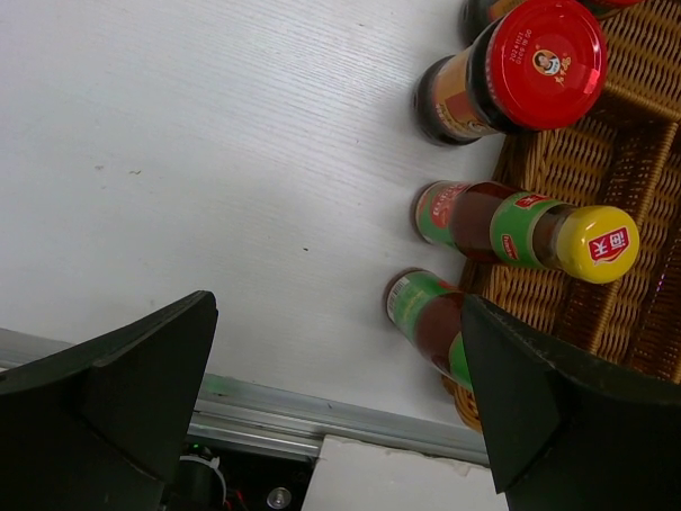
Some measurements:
Question: After a 3.5 centimeters push forward along its pointing axis, is the end effector still shy of the yellow-capped bottle @ x=493, y=222? (yes/no)
Answer: yes

Question: Along the approach direction, how far must the gripper still advance to reach the brown wicker divided tray @ x=642, y=154? (Unit: centimetres)
Answer: Projected onto the approach axis, the distance from the fingertips to the brown wicker divided tray @ x=642, y=154 comes to 21 centimeters.

Question: The brown wicker divided tray @ x=642, y=154 right of the gripper? (yes/no)
Answer: yes

